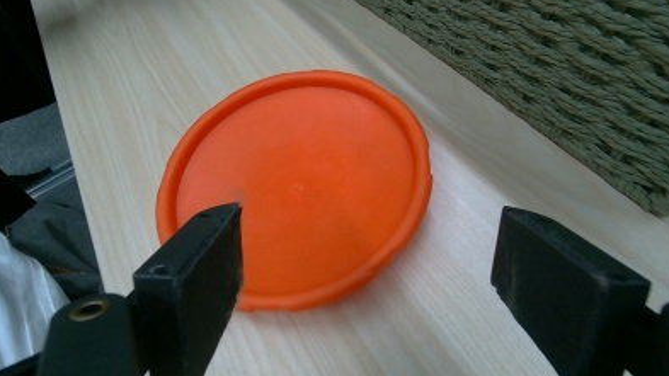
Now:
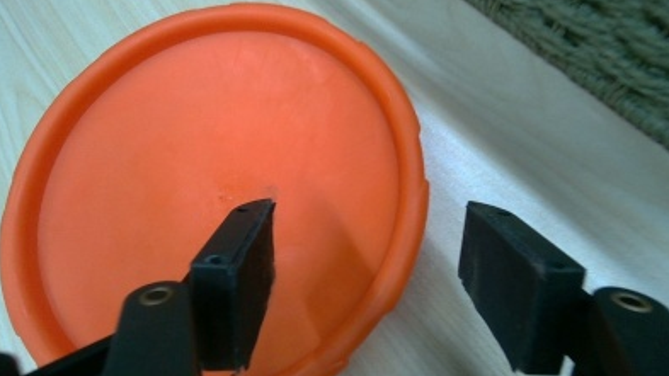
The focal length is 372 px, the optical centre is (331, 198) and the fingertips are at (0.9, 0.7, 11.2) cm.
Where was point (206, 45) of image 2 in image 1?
[292, 95]
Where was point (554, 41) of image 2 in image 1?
[517, 101]
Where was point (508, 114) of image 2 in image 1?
[488, 145]
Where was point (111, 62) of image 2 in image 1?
[226, 104]
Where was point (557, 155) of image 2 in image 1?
[520, 171]
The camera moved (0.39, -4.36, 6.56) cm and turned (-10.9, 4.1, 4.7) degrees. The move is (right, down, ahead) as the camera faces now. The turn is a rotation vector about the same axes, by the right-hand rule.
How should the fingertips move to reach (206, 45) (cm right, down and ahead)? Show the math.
Match in image 1: (292, 95)
Lens distortion: small
Corrected for the turn = (292, 95) rotated by (10.9, -4.1, -4.7) degrees = (249, 17)
Shift in x = 249 − 206 = 43 px
Pixels from centre = 249 − 331 = -82 px
Depth = (focal length × move right − pixels from centre × move ahead) / shift = (372 × 0.39 − (-82) × 6.56) / 43 = (145.08 − (-537.92)) / 43 = 683 / 43 = 15.9 cm
Right of the camera = (x − centre x) × depth / focal length = (206 − 331) × 15.9 / 372 = -5.3 cm
Down from the camera = (y − centre y) × depth / focal length = (45 − 198) × 15.9 / 372 = -6.5 cm
From the fingertips = (right, down, depth) − fingertips = (-5.3, -6.5, 15.9) − (0.9, 0.7, 11.2) = (-6.2, -7.2, 4.7) cm
Is that point where the fingertips would close? no
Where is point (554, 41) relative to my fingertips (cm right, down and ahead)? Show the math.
Match in image 1: (517, 101)
Lens distortion: small
Corrected for the turn = (517, 101) rotated by (10.9, -4.1, -4.7) degrees = (485, 10)
Shift in x = 485 − 554 = -69 px
Pixels from centre = 485 − 331 = 154 px
Depth = (focal length × move right − pixels from centre × move ahead) / shift = (372 × 0.39 − 154 × 6.56) / (-69) = (145.08 − 1010.24) / (-69) = -865.16 / (-69) = 12.5 cm
Right of the camera ≈ 7.6 cm
Down from the camera ≈ -5.4 cm
From the fingertips = (right, down, depth) − fingertips = (7.6, -5.4, 12.5) − (0.9, 0.7, 11.2) = (6.7, -6.1, 1.3) cm
Is that point where the fingertips would close? no
